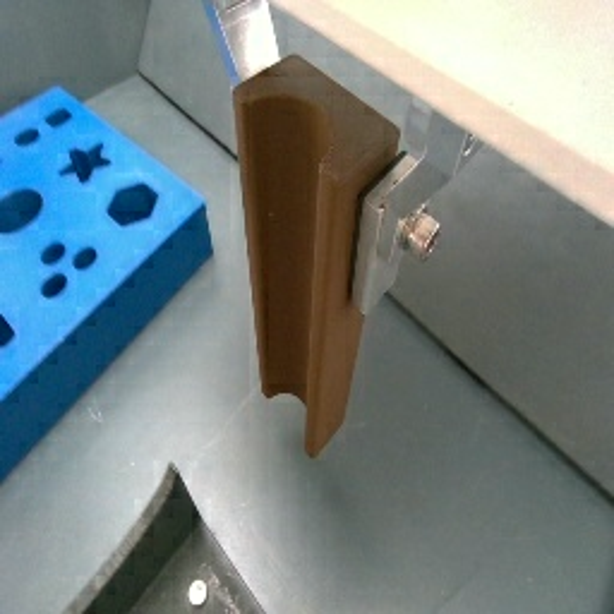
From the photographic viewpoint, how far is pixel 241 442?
278 millimetres

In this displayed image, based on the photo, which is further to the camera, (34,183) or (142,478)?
(34,183)

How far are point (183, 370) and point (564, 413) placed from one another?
11.46 inches

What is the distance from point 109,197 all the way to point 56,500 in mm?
185

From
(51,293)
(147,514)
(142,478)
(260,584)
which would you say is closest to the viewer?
(147,514)

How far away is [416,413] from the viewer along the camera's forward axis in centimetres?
29.2

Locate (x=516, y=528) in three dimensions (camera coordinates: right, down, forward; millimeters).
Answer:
(149, 115, 255)

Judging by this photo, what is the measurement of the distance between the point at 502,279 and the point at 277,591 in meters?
0.235

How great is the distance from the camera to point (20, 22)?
1.353 ft

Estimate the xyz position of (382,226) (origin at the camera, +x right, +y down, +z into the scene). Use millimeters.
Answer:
(24, -18, 110)

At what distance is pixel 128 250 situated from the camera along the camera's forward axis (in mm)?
296

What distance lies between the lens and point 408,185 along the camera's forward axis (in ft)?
0.354

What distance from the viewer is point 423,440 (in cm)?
28.3

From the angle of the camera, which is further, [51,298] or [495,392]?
[495,392]

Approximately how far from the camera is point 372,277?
0.406 ft

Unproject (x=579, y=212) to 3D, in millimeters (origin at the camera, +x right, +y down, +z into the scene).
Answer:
(198, -50, 263)

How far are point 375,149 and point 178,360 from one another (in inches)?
9.56

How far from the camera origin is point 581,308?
0.263m

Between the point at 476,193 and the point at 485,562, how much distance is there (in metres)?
0.203

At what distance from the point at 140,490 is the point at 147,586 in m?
0.051

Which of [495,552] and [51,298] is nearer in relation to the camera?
[495,552]

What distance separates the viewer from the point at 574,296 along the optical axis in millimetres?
265

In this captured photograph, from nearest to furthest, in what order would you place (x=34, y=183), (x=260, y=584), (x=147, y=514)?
(x=147, y=514), (x=260, y=584), (x=34, y=183)
